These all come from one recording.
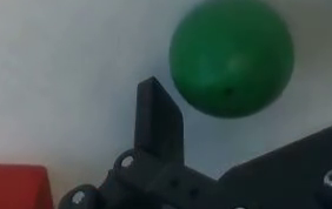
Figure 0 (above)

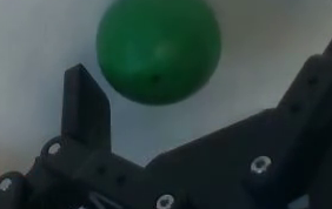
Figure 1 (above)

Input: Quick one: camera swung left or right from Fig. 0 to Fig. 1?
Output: right
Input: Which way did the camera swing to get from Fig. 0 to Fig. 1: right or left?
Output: right
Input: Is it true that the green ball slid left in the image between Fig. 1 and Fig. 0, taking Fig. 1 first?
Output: no
